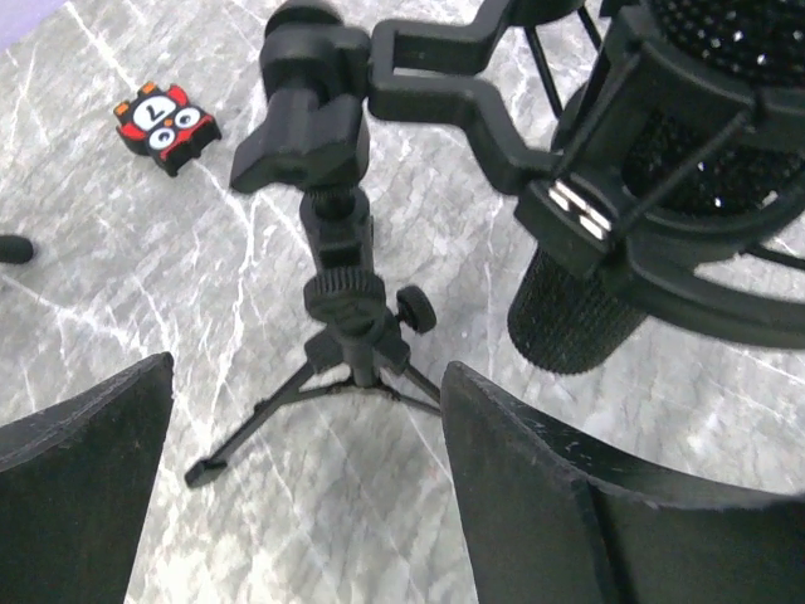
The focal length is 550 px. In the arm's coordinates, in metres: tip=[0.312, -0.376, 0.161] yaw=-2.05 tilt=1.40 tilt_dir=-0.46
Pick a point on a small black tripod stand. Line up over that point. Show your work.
Small black tripod stand: at (305, 150)
Where the gripper would land: (349, 478)
Offset right in the picture ≈ 0.010 m (measured parallel to the ground, though from here the point appears left of the landing spot)
Offset up in the picture ≈ 0.010 m
Picture right, in the arm's axes = (cos(yaw), sin(yaw)) = (cos(-2.05), sin(-2.05)) = (-0.461, -0.887)
Picture up, in the arm's axes = (-sin(yaw), cos(yaw)) = (0.887, -0.461)
Move = offset right * picture right + offset up * picture up = 0.010 * (-0.461, -0.887) + 0.010 * (0.887, -0.461) = (0.004, -0.013) m
Goal = tip + move = (0.312, -0.376) + (0.004, -0.013) = (0.316, -0.389) m
Length of the move = sqrt(0.004^2 + (-0.013)^2) = 0.014 m
Lined up before moving (within 0.02 m)? 0.014 < 0.02, so yes
